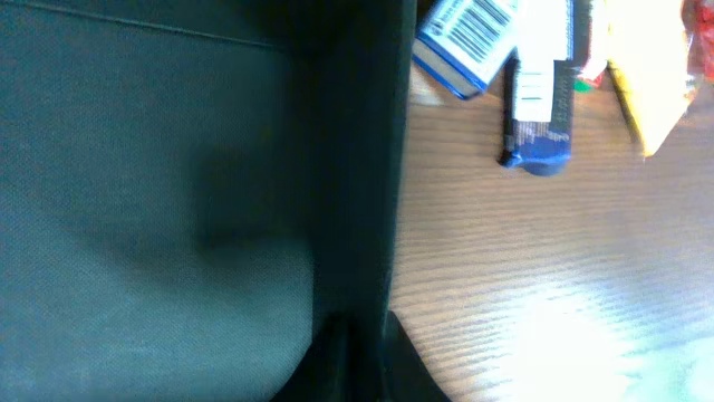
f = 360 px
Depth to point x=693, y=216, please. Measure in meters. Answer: I'd estimate 0.28m.
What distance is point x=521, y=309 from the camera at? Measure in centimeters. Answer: That's 21cm.
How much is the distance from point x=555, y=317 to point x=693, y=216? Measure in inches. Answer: It comes to 7in.
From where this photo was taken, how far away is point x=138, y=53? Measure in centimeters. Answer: Depth: 12cm.
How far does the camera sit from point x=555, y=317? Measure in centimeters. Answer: Looks like 22cm.
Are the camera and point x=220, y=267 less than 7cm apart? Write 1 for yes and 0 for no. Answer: 0
